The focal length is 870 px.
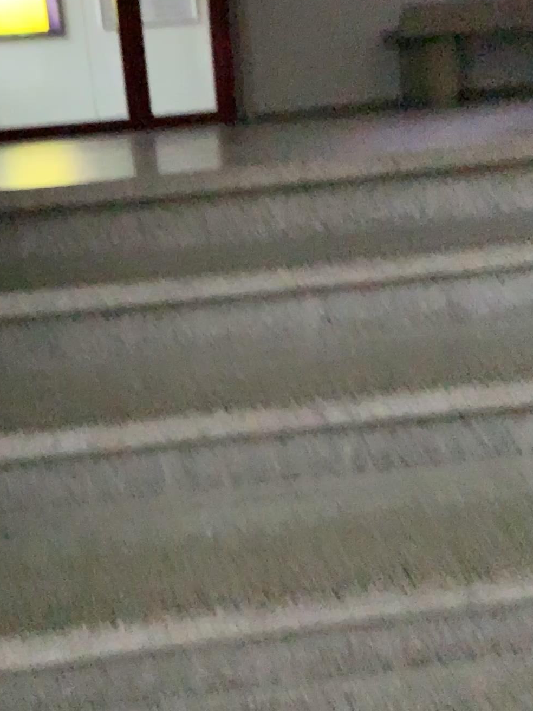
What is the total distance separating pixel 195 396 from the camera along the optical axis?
156cm

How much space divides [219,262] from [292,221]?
0.21 m

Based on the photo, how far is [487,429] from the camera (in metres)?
1.49

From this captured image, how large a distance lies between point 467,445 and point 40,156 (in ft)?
5.79

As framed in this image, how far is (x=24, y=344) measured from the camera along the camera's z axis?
1675 millimetres

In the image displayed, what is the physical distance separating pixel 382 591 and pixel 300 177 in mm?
993

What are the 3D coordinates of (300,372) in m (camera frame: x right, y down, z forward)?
(0.06, 0.03, 1.58)

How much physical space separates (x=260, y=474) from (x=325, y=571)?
0.25 m

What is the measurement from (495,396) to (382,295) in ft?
1.12

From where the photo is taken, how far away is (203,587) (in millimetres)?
1194

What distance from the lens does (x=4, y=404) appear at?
1.53m

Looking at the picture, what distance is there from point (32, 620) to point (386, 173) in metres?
1.22

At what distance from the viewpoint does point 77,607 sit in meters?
1.19

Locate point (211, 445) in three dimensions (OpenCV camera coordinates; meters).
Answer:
(-0.09, 0.15, 1.42)

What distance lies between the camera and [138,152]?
2.16 metres

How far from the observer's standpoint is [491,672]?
4.04 ft

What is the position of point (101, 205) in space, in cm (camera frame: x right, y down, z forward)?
(-36, -33, 191)

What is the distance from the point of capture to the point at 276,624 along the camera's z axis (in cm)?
117
